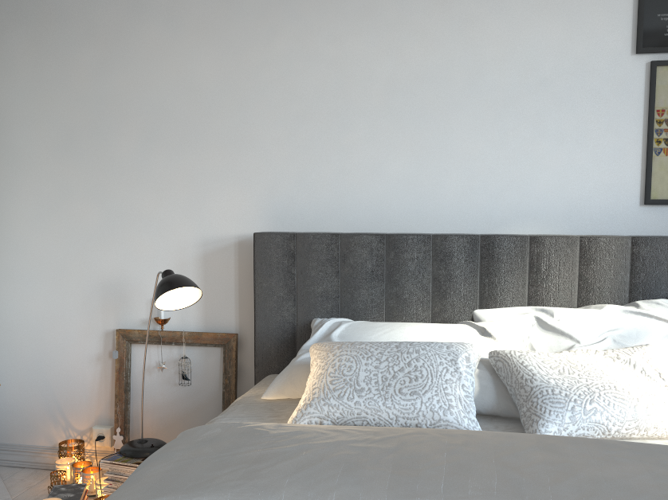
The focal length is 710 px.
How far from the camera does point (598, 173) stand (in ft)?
8.46

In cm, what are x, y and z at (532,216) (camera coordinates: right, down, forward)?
(73, -13, 263)

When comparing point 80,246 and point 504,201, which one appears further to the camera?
point 80,246

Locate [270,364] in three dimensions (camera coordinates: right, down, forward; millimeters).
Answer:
(-242, 437, 2686)

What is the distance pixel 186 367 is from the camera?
2.93 metres

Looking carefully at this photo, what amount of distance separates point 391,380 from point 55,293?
175 cm

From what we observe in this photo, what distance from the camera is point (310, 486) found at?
1.39 meters

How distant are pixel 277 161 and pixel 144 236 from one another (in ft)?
2.11

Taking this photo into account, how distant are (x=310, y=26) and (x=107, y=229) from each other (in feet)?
3.86

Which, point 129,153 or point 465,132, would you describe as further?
point 129,153

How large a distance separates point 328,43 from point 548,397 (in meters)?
1.59

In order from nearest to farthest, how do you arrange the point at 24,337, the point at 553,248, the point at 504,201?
the point at 553,248 → the point at 504,201 → the point at 24,337

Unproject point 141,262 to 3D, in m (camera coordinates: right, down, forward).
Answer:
(-0.80, 0.05, 2.94)

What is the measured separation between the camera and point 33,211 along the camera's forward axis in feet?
9.91

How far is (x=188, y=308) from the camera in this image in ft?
9.56

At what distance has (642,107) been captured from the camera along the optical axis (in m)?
2.54

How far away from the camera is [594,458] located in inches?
58.7

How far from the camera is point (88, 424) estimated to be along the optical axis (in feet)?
9.95

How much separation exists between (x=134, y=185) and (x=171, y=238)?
27 cm

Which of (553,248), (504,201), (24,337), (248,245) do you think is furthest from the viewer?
(24,337)

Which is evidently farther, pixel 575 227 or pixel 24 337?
pixel 24 337

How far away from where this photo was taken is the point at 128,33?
289 cm

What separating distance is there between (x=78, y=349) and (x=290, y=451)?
1.76 metres
